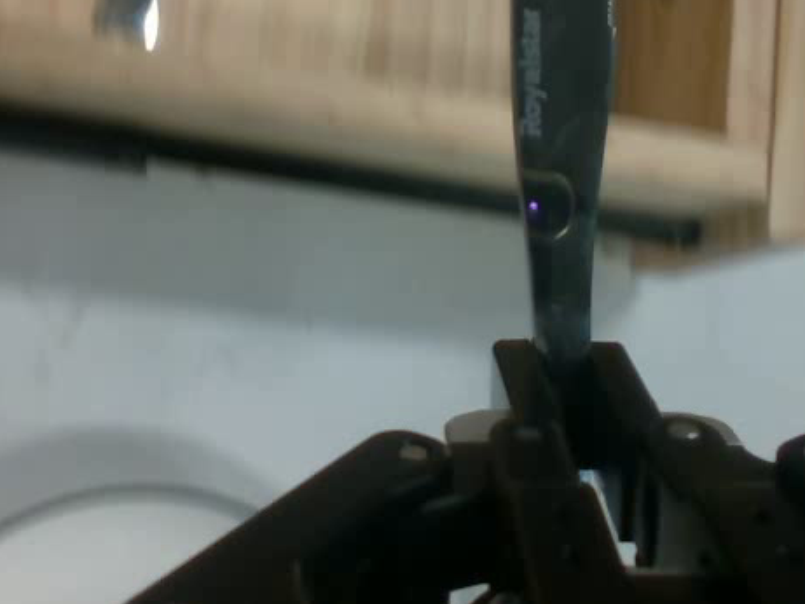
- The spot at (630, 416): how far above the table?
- approximately 0.251 meters
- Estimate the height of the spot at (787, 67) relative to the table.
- approximately 0.091 meters
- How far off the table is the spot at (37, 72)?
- approximately 0.090 meters
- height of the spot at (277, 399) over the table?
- approximately 0.000 meters
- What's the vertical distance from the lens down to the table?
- approximately 0.391 meters
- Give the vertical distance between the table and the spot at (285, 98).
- approximately 0.088 meters
